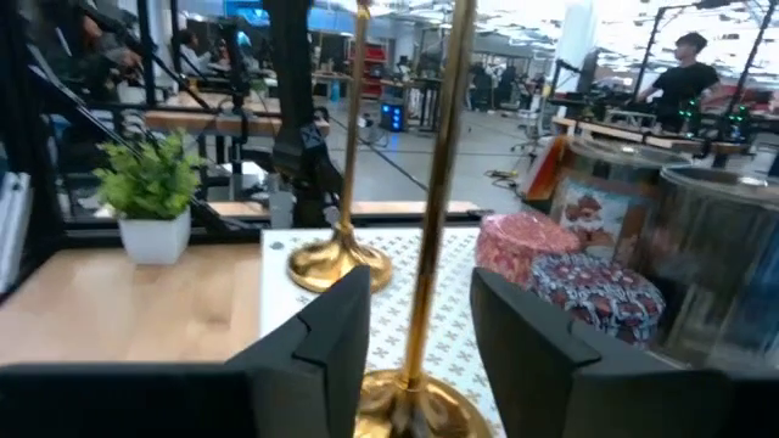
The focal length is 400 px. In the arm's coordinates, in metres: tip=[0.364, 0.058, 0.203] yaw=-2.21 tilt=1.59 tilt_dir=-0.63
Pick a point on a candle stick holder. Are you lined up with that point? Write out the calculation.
Candle stick holder: at (412, 406)
Where the gripper would land if it went straight down: (408, 429)
Gap right in the picture ≈ 0.001 m
Gap up in the picture ≈ 0.007 m
Picture right, in the arm's axes = (cos(yaw), sin(yaw)) = (cos(-2.21), sin(-2.21)) = (-0.597, -0.803)
Picture up, in the arm's axes = (-sin(yaw), cos(yaw)) = (0.803, -0.597)
Move = gap right * picture right + gap up * picture up = 0.001 * (-0.597, -0.803) + 0.007 * (0.803, -0.597) = (0.005, -0.005) m
New position = tip + move = (0.364, 0.058) + (0.005, -0.005) = (0.369, 0.053) m
Length of the move = sqrt(0.005^2 + (-0.005)^2) = 0.007 m
Lined up (within 0.02 m)? 0.007 < 0.02, so yes
